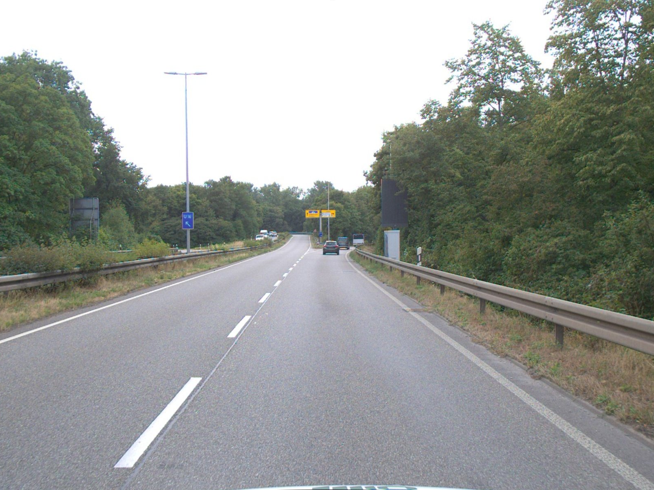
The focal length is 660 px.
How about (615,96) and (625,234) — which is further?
(615,96)

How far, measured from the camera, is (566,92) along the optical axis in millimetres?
25646

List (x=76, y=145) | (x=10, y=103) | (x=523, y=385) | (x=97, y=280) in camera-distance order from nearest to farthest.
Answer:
1. (x=523, y=385)
2. (x=97, y=280)
3. (x=10, y=103)
4. (x=76, y=145)

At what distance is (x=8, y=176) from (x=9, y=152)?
445 centimetres

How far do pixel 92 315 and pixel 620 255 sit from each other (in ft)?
44.6

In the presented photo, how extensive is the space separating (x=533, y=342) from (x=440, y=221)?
82.9 ft

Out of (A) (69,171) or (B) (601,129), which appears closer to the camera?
(B) (601,129)

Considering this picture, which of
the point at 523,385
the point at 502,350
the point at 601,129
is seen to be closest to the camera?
the point at 523,385

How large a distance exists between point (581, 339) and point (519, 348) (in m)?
0.86

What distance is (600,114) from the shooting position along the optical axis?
25.8m

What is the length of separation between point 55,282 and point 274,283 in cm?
859

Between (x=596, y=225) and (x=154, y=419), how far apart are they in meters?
19.3

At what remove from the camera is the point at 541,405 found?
20.3ft

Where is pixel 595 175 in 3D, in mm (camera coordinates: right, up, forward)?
(10443, 2573, 25589)

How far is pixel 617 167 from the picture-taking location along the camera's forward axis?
949 inches

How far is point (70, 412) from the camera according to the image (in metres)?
5.78

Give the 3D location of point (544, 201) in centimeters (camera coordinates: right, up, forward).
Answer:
(791, 149, 2393)

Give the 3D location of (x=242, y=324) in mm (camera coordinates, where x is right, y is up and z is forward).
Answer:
(-1514, -1355, 11865)

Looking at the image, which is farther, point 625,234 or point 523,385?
point 625,234

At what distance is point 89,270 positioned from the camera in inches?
712

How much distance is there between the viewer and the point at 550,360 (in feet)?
25.3

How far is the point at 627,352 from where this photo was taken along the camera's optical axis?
7.40 m

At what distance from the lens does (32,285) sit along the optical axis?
14631 mm
